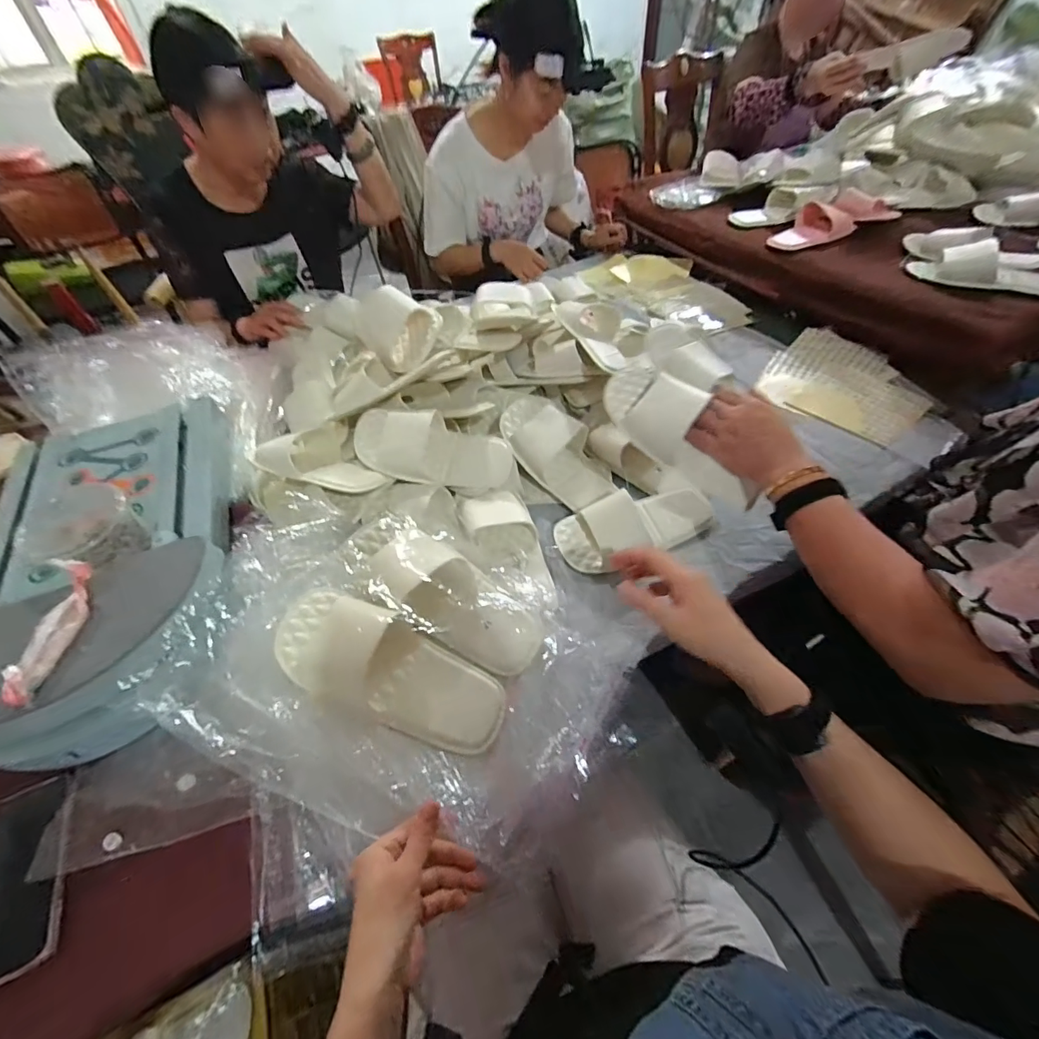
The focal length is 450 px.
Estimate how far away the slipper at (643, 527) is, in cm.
63.4
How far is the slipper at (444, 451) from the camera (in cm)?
65.7
